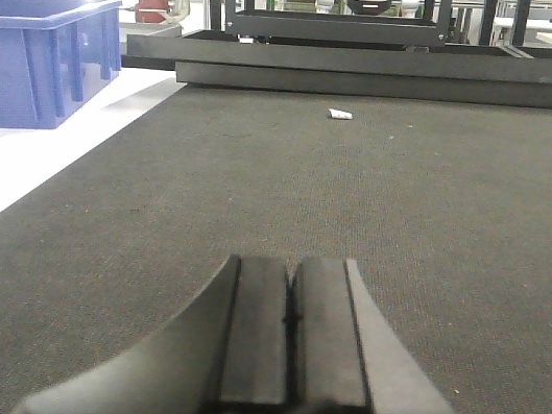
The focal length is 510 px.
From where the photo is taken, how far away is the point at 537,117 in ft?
2.70

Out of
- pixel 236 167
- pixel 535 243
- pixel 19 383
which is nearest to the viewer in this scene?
pixel 19 383

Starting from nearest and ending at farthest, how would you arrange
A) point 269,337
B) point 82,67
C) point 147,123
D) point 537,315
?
point 269,337 < point 537,315 < point 147,123 < point 82,67

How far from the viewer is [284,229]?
454 millimetres

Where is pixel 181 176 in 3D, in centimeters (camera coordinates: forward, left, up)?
(56.1, 10.3, 3.3)

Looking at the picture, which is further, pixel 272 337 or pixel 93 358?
pixel 93 358

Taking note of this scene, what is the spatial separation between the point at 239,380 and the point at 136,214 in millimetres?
417

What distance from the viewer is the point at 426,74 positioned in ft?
2.89

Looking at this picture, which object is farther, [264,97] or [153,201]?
[264,97]

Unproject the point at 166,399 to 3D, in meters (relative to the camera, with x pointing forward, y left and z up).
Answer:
(0.067, 0.014, -0.025)

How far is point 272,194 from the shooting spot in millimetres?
522

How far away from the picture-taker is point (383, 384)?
3.02 inches

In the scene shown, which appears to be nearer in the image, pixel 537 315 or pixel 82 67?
pixel 537 315

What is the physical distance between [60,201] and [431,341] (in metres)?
0.36

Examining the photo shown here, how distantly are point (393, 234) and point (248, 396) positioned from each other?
393 millimetres

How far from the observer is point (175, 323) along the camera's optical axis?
0.298 ft

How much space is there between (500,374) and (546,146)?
492mm

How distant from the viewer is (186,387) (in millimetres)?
70

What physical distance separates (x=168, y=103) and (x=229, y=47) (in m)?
0.16

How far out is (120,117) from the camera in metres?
0.84

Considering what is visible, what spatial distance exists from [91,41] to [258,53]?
0.29 m

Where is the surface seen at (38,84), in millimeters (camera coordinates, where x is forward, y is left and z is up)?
(757, 350, 181)

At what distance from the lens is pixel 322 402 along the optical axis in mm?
74
